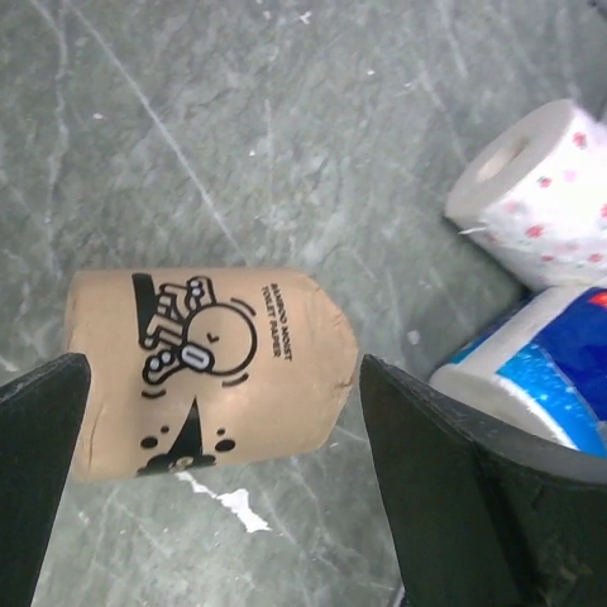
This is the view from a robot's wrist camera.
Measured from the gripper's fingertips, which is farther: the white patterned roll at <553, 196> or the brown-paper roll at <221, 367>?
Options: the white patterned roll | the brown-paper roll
the white patterned roll
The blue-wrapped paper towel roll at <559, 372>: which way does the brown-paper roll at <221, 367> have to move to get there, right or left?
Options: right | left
right
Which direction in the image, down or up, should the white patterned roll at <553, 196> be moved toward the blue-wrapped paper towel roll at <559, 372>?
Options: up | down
down
